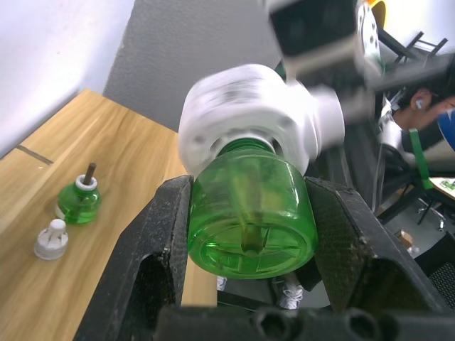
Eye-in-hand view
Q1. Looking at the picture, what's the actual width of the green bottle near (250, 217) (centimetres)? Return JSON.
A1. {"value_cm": 3.7}

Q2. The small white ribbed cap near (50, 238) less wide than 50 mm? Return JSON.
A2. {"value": true}

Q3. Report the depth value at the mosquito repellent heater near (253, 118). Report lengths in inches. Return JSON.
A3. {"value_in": 4.4}

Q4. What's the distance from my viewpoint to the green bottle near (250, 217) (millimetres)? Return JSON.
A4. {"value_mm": 76}

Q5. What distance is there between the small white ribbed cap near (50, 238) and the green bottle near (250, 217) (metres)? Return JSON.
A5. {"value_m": 0.190}

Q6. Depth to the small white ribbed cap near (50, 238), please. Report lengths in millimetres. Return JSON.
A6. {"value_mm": 203}

